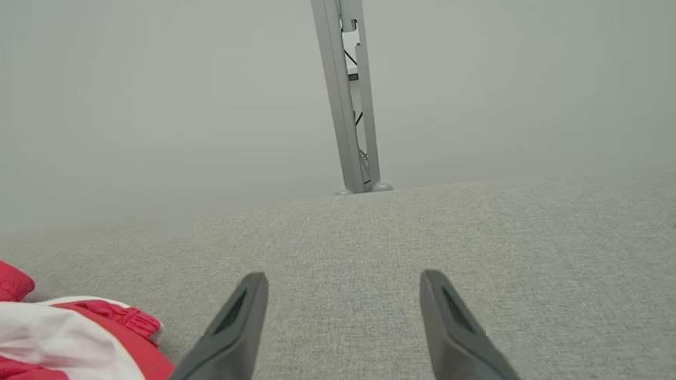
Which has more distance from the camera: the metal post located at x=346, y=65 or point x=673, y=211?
metal post located at x=346, y=65
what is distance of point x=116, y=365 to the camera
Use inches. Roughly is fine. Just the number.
6
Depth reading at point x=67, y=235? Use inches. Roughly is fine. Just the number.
17
